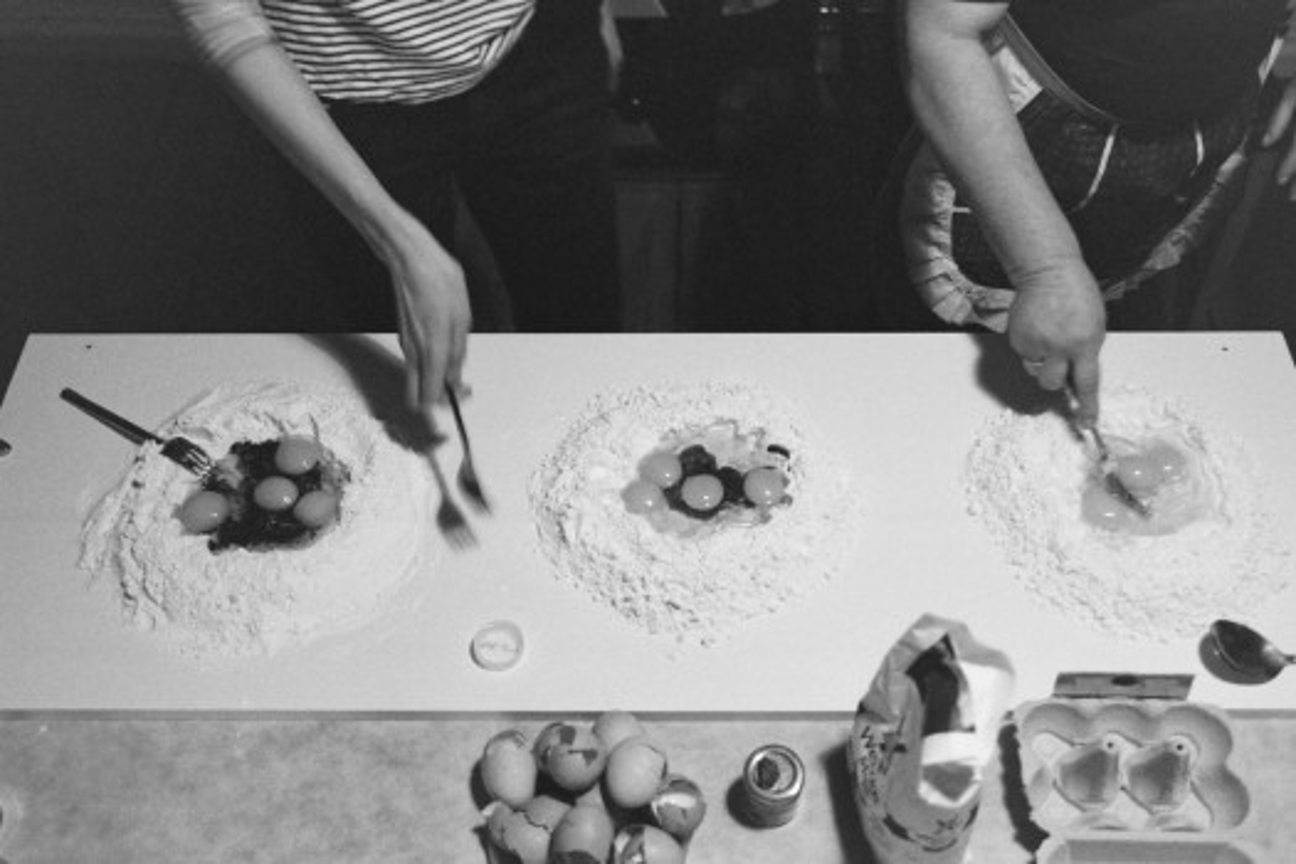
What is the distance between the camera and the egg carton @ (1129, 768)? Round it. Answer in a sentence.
Its depth is about 47in.

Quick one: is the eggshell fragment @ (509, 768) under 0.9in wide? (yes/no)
No

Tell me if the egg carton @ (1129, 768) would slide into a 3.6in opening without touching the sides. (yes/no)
No

